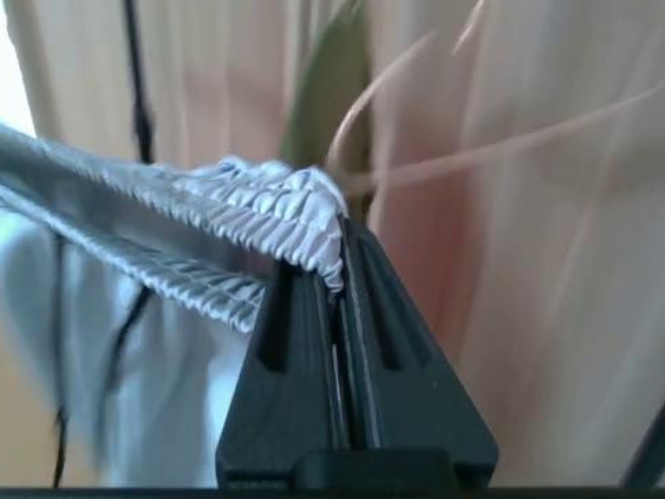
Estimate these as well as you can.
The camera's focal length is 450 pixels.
Seen from the camera, the spot at (586, 327) lies at a depth of 669 mm.
The estimated distance from the spot at (636, 135) to the spot at (503, 345) is 360 mm.
Depth-wise, of the spot at (503, 345) and the spot at (636, 135), the nearer is the spot at (636, 135).
